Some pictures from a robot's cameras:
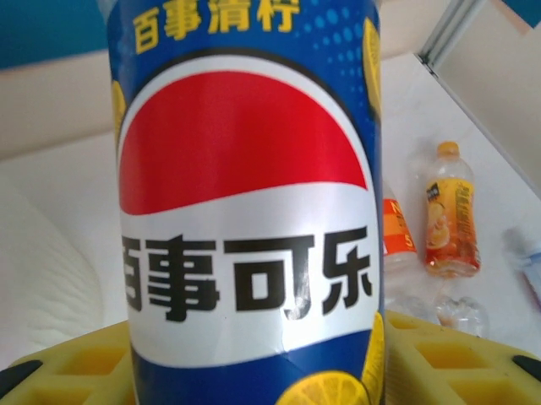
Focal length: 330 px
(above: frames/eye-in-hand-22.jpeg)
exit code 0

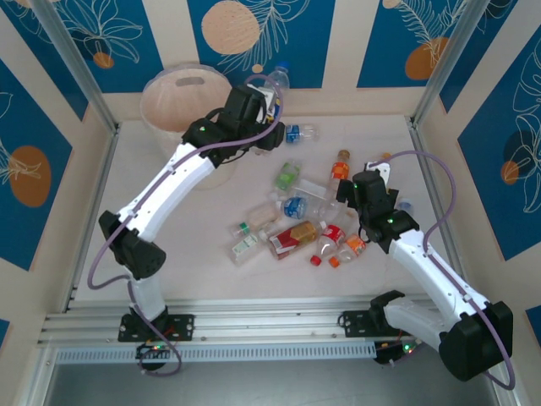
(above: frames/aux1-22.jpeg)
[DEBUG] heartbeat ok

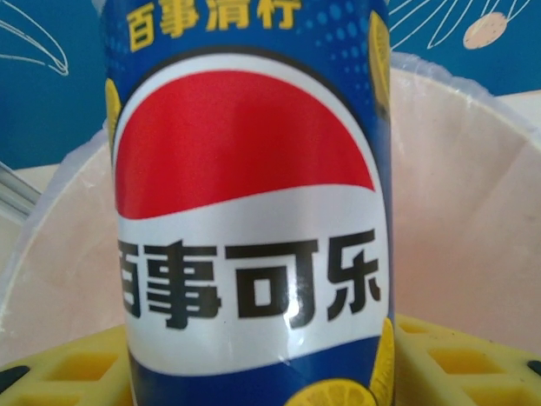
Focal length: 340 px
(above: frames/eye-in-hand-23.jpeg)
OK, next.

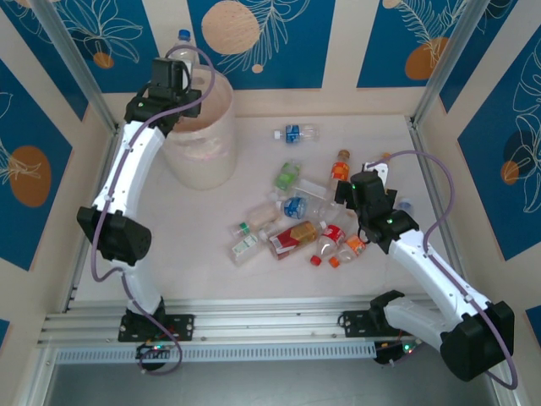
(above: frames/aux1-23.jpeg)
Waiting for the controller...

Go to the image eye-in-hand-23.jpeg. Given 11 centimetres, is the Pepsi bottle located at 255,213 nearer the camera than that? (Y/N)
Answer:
Y
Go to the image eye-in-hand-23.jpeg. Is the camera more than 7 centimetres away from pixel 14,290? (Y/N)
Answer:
Y
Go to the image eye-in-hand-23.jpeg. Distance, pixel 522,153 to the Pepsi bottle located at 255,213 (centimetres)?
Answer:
My estimate is 17.1 centimetres.
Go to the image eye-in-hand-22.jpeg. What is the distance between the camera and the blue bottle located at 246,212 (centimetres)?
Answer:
Maybe 5.3 centimetres.
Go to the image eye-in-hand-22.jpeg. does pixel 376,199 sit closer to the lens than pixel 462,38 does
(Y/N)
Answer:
Y
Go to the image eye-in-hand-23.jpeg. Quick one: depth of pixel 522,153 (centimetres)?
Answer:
Roughly 16.6 centimetres from the viewpoint.
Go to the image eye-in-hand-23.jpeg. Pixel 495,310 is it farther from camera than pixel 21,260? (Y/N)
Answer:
Y
